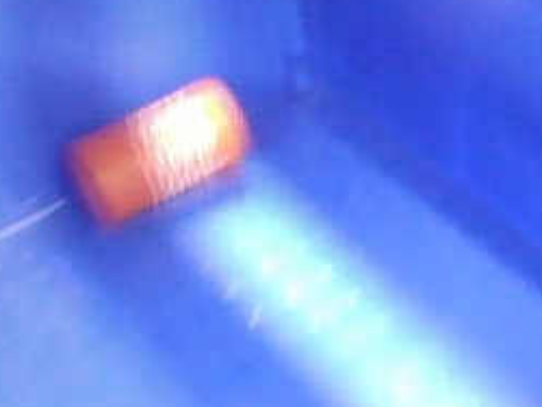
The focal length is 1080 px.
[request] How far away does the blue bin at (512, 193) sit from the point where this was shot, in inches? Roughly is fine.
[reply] 19
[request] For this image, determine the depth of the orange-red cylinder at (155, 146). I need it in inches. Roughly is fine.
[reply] 21
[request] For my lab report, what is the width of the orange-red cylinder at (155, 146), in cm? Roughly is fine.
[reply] 5
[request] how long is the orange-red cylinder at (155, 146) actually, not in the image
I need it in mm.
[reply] 94
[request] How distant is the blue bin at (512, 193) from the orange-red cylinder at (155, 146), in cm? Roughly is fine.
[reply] 17
